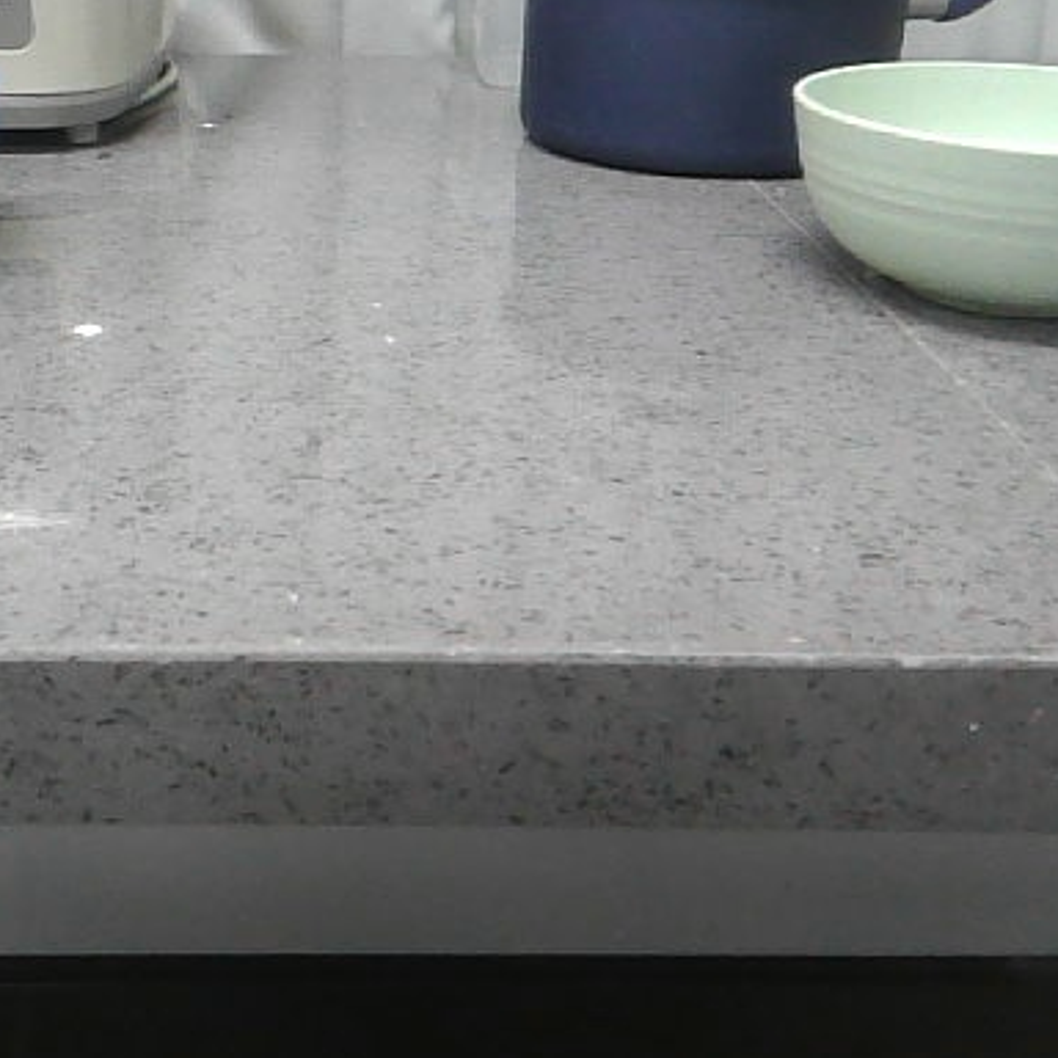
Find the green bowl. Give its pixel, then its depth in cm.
(993, 188), 35.5 cm
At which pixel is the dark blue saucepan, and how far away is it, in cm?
(646, 64), 53.3 cm
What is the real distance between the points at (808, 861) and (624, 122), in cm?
33.8
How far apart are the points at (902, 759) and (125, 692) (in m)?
0.143
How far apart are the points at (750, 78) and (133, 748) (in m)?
0.390
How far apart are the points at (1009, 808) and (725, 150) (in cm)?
33.7
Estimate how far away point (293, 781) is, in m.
0.254
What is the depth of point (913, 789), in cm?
25.3
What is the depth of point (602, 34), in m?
0.542
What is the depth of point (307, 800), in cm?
25.5
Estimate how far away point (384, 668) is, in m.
0.244
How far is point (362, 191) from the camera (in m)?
0.857
